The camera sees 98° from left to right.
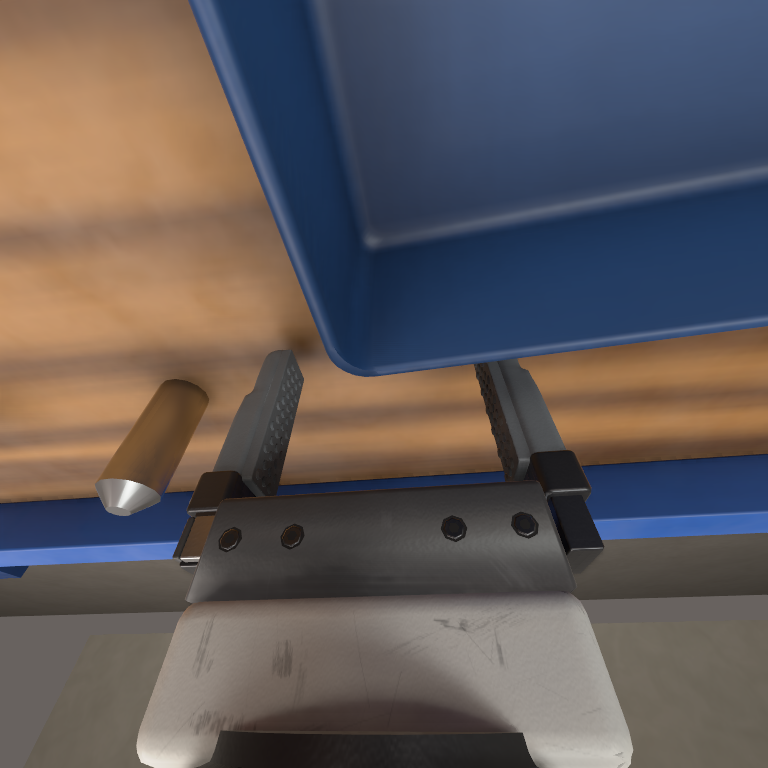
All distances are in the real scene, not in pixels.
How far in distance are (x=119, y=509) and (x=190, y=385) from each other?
2.21 inches

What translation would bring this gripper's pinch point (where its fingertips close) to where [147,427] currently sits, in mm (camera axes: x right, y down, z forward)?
(-95, 28, 3)

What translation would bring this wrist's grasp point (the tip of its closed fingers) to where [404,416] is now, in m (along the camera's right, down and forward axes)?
(0.010, 0.028, 0.041)

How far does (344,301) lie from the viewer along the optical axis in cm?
7.2

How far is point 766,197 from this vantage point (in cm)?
8.5

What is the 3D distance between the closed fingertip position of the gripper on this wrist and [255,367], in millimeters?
60

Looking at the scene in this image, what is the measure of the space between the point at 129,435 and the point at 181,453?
0.065 feet

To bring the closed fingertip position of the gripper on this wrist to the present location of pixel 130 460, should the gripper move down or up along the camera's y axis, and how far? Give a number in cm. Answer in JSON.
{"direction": "down", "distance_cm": 3.9}

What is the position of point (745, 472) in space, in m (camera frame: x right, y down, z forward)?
(0.205, 0.050, 0.188)

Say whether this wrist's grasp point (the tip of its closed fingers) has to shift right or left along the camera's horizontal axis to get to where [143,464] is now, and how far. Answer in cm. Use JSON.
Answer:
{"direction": "left", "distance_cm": 9.0}

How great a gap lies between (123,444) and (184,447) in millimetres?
21

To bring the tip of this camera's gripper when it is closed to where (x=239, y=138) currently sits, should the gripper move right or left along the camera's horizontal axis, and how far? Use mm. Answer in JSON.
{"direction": "left", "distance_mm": 39}

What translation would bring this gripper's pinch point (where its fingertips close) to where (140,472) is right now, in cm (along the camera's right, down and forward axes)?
(-8.9, 4.3, -0.8)

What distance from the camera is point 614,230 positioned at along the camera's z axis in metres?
0.087

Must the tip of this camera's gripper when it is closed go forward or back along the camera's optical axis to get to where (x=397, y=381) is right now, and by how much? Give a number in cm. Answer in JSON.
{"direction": "forward", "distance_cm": 2.3}

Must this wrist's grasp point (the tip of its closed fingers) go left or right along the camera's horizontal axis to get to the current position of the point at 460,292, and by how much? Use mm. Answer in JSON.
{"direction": "right", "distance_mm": 18}

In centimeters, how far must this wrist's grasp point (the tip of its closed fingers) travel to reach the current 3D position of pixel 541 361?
7.0

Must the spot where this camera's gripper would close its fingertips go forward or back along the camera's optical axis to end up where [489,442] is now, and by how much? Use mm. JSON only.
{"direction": "forward", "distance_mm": 58}

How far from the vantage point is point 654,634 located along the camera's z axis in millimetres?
4883

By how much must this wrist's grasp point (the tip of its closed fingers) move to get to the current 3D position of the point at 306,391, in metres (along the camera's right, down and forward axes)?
(-0.037, 0.015, 0.028)
